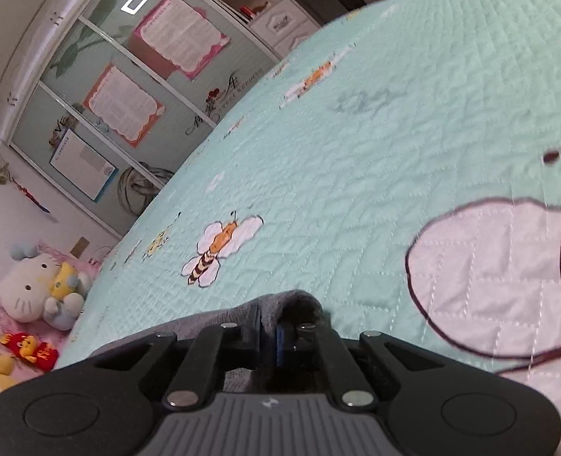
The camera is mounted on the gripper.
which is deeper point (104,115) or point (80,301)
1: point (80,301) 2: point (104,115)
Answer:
2
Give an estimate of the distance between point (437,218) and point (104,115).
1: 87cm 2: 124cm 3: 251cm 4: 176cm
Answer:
3
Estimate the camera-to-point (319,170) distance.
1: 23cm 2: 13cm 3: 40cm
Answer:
1
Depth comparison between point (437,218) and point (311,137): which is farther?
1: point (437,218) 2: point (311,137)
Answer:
2
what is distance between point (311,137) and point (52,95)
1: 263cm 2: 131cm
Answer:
1
